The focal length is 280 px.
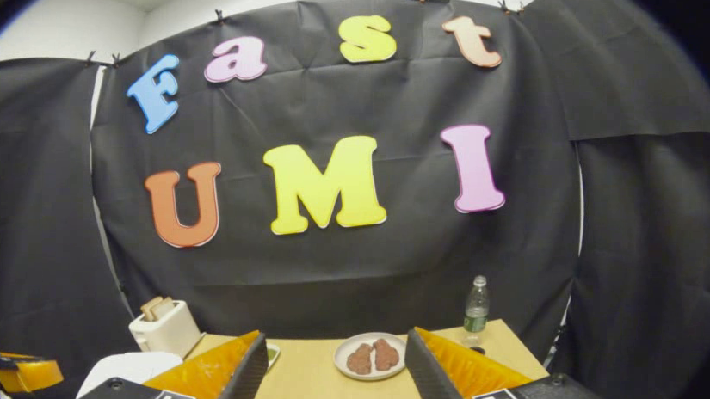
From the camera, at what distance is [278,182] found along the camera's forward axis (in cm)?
86.2

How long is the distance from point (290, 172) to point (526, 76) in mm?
1028

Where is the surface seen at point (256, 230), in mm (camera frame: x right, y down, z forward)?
(-314, 107, 843)

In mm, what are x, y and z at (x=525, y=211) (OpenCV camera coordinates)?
(592, 28, 829)

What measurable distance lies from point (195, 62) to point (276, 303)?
106.6 cm

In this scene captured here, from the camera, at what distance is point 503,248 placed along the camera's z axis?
82.4 cm

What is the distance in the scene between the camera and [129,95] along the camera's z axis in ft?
2.517

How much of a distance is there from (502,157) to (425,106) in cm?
32.5

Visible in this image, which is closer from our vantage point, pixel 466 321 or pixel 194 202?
pixel 466 321

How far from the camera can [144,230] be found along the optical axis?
31.30 inches

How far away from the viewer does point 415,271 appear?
32.60 inches

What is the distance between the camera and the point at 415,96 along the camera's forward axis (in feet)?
2.889

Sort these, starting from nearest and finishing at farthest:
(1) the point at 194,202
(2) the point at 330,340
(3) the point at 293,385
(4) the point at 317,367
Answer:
(3) the point at 293,385 < (4) the point at 317,367 < (2) the point at 330,340 < (1) the point at 194,202

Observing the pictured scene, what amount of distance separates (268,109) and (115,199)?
2.351ft

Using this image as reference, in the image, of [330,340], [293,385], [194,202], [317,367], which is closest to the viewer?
[293,385]

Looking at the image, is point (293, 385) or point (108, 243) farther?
point (108, 243)

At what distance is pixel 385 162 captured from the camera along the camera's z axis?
872 millimetres

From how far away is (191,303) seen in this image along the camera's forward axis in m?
0.803

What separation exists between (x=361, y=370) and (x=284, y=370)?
207 mm

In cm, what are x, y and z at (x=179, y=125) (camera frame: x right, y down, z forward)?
(-61.2, -32.2, 81.1)

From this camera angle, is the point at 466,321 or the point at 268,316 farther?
the point at 268,316

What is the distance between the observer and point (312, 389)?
0.491 meters

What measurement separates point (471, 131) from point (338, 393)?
94.8 centimetres
